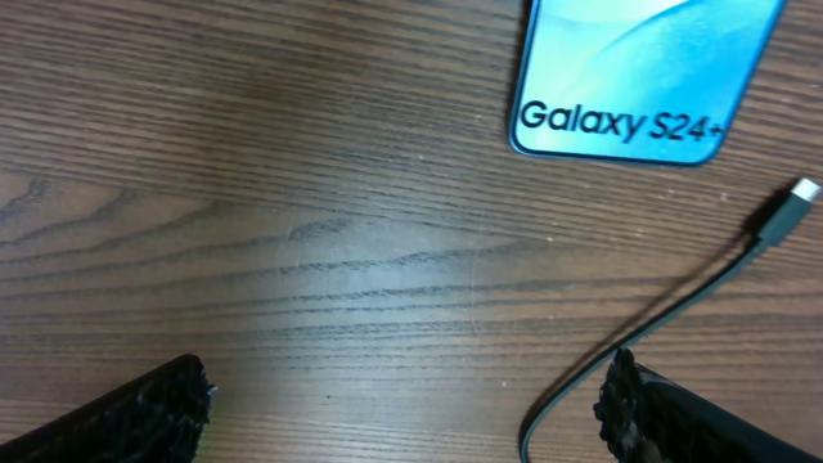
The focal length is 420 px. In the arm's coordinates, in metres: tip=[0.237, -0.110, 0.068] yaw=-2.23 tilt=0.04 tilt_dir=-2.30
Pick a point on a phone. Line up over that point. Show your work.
Phone: at (638, 66)
Spot straight below the gripper: (402, 231)
Gap right in the picture ≈ 0.074 m
Gap up in the picture ≈ 0.063 m
Picture right, in the arm's axes = (cos(yaw), sin(yaw)) = (cos(-2.23), sin(-2.23)) = (-0.612, -0.790)
Picture up, in the arm's axes = (-sin(yaw), cos(yaw)) = (0.790, -0.612)
Move = gap right × picture right + gap up × picture up = 0.074 × (-0.612, -0.790) + 0.063 × (0.790, -0.612) = (0.004, -0.097) m
New position = tip + move = (0.237, -0.110) + (0.004, -0.097) = (0.241, -0.207) m
Distance to move = √(0.004² + (-0.097)²) = 0.097 m
Lined up before the move (within 0.02 m)? 0.097 ≥ 0.02, so no
